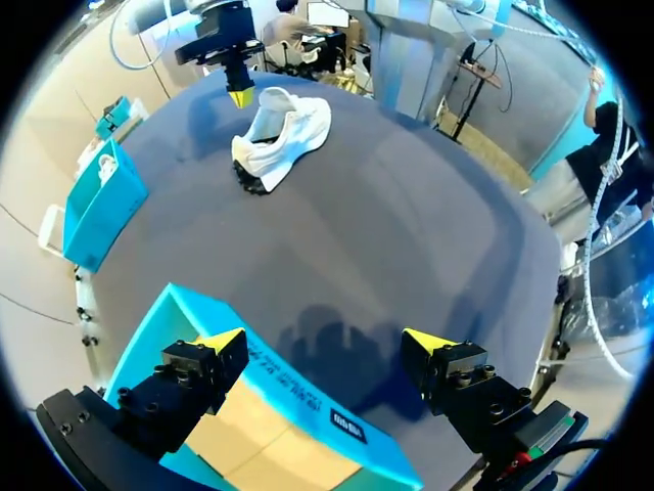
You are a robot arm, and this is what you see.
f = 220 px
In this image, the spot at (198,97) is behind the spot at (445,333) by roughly 33.5 cm.
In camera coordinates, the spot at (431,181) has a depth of 40.7 cm.
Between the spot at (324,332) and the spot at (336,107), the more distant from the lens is the spot at (336,107).
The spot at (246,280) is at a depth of 34.2 cm.
